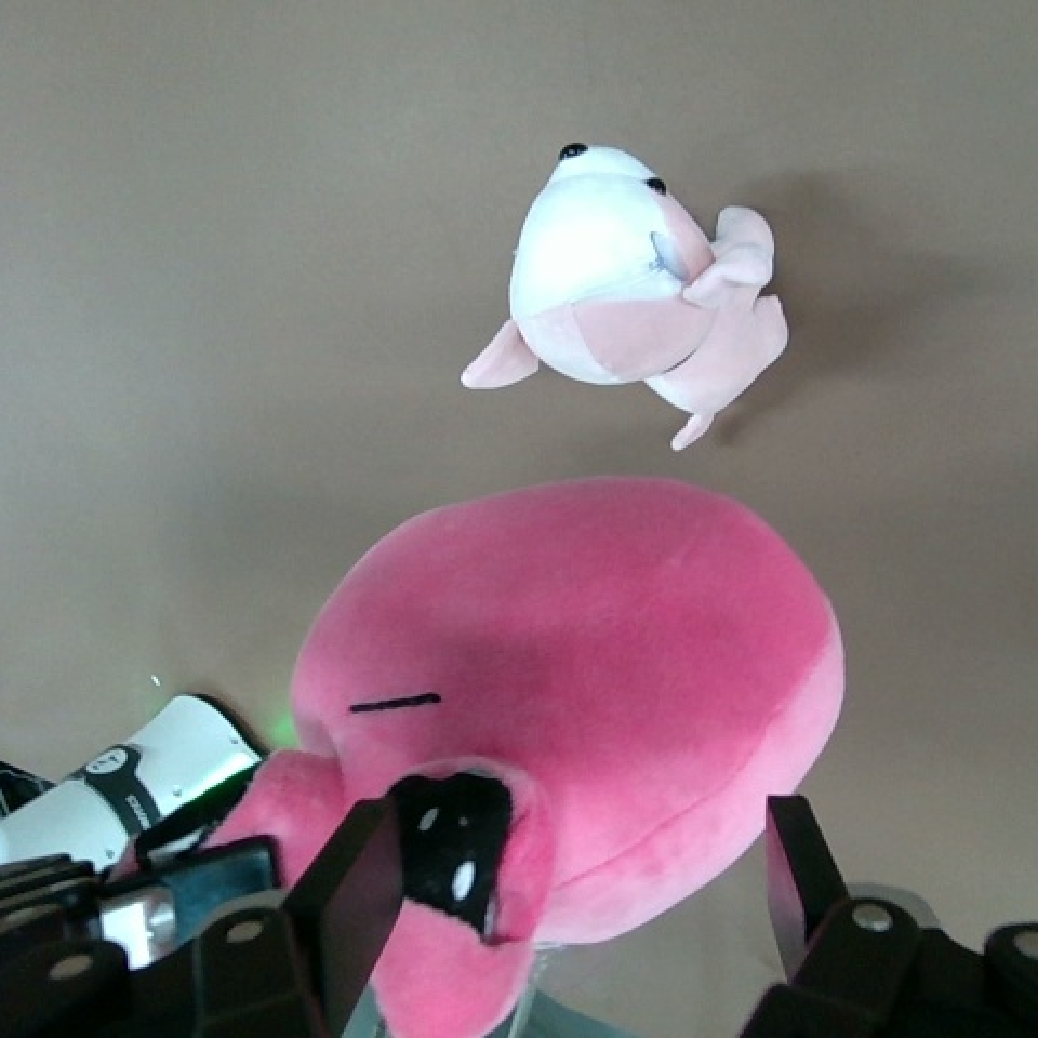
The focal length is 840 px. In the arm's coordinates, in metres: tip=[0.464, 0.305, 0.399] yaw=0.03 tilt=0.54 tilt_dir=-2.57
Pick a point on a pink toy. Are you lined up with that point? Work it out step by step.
Pink toy: pixel (623, 297)
Where the gripper would land: (921, 394)
Gap right in the image ≈ -0.112 m
Gap up in the image ≈ 0.069 m
Image right, in the arm's axes = (cos(yaw), sin(yaw)) = (cos(0.03), sin(0.03)) = (1.000, 0.030)
Image up, in the arm's axes = (-sin(yaw), cos(yaw)) = (-0.030, 1.000)
Move = gap right × image right + gap up × image up = -0.112 × (1.000, 0.030) + 0.069 × (-0.030, 1.000) = (-0.114, 0.066) m
Goal = tip + move = (0.464, 0.305) + (-0.114, 0.066) = (0.350, 0.371) m
Length of the move = √((-0.114)² + 0.066²) = 0.132 m
Lined up (within 0.02 m)? 0.132 ≥ 0.02, so no
